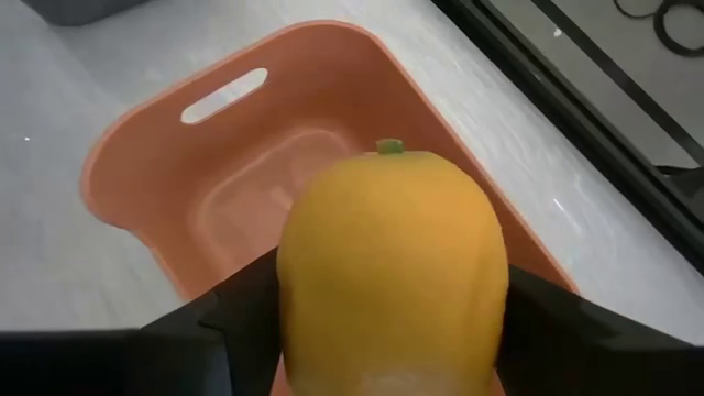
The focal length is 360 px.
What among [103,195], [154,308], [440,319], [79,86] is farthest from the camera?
[79,86]

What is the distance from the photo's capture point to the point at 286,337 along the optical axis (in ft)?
0.268

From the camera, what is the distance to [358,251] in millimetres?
72

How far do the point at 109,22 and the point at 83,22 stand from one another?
15mm

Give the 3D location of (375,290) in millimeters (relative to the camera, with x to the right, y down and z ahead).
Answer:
(4, 18, 70)

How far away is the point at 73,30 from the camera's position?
0.232m

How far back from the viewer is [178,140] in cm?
17.1

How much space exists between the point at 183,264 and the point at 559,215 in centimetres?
24.1

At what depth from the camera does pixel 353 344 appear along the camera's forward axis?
0.237ft

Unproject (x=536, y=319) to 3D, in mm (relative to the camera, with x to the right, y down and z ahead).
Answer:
(38, 25, 75)

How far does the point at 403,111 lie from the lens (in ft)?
0.589

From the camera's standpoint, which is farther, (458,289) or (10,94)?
(10,94)

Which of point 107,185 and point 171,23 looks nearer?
point 107,185

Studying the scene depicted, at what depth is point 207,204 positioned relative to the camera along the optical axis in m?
0.215

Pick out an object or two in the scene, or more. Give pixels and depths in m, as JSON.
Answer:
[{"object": "yellow-orange fruit", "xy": [391, 274], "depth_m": 0.070}, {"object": "orange basket", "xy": [166, 165], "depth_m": 0.177}]

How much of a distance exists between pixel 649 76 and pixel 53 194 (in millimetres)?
1853

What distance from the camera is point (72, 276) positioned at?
0.199 metres

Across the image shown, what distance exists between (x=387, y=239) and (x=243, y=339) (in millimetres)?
33
